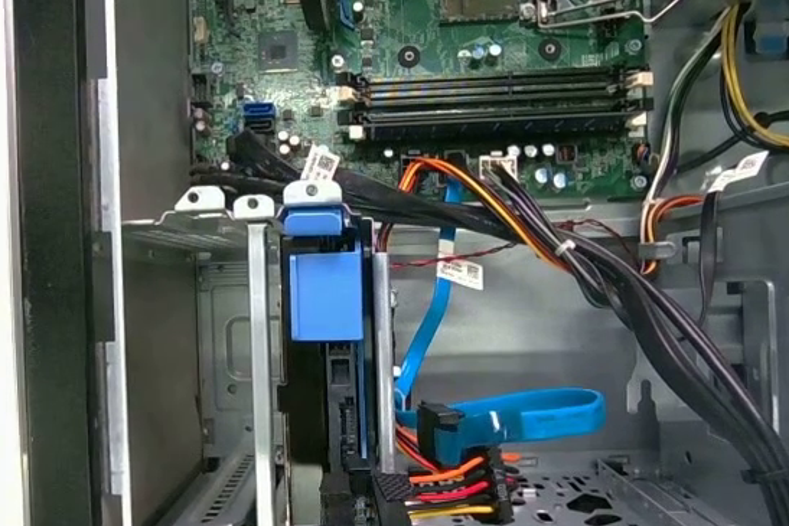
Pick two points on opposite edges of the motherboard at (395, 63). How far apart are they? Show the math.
True size ~ 24.3 cm
Edges: (192, 63), (645, 63)
Apparent size = 645 - 192 = 453 px
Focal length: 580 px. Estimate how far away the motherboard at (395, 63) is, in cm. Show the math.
Distance from the camera = focal length * true size / apparent size = 580 * 24.3 / 453 = 31.1 cm
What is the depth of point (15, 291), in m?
0.344
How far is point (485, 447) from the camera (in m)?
0.181
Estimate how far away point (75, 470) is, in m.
0.159
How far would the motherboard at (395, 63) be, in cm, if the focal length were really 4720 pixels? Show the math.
Distance from the camera = focal length * true size / apparent size = 4720 * 24.3 / 453 = 253.2 cm
